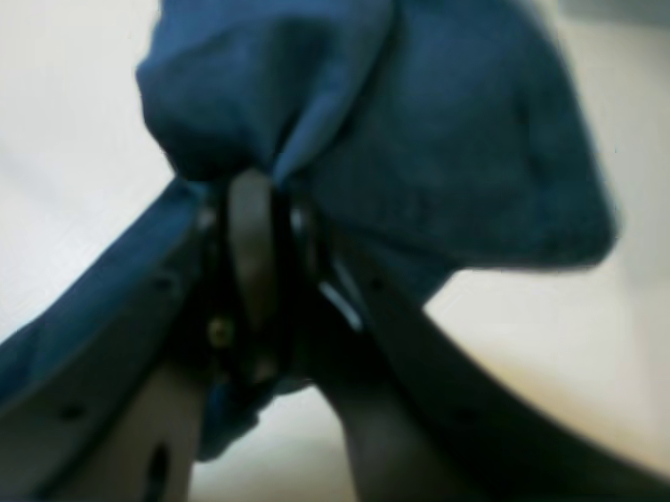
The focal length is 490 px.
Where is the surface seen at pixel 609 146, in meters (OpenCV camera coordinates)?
(0.207, -0.080, 0.399)

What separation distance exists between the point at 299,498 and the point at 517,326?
0.161m

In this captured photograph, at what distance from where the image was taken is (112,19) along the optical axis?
437 millimetres

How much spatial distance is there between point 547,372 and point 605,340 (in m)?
0.045

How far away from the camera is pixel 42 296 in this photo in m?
0.278

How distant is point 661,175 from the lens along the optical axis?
0.387 metres

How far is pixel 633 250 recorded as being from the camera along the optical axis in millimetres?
347

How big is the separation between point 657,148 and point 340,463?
1.114 feet

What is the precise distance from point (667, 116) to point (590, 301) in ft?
0.663

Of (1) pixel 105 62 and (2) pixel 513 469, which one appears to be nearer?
(2) pixel 513 469

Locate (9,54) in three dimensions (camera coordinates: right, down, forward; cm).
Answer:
(-28.7, -17.4, 39.4)

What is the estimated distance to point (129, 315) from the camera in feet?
0.242

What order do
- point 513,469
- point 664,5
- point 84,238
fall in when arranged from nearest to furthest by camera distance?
point 513,469 → point 84,238 → point 664,5

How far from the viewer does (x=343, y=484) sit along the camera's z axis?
24.7 cm

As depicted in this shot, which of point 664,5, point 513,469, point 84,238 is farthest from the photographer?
point 664,5

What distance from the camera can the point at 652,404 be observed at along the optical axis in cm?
28.9

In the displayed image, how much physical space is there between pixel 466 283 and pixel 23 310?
272 mm

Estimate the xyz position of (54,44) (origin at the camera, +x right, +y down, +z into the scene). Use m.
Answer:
(-0.252, -0.186, 0.409)

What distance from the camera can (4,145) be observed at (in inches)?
13.35

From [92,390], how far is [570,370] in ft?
0.954

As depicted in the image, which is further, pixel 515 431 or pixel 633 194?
pixel 633 194

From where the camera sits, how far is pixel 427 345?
2.82 inches

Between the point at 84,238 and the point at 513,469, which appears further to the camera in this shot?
the point at 84,238
